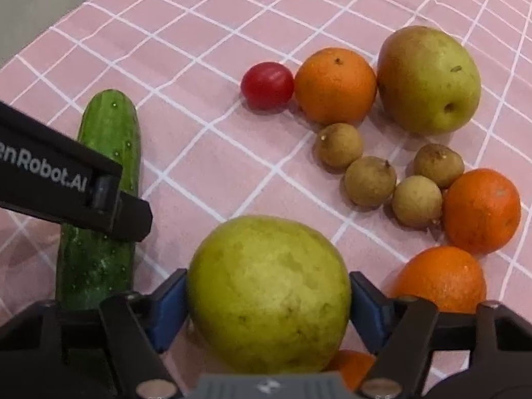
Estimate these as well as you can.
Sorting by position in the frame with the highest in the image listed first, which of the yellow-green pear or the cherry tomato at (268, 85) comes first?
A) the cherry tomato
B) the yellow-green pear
A)
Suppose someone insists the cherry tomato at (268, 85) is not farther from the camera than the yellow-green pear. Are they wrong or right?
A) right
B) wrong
B)
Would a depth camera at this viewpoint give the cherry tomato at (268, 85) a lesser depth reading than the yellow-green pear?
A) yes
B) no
B)
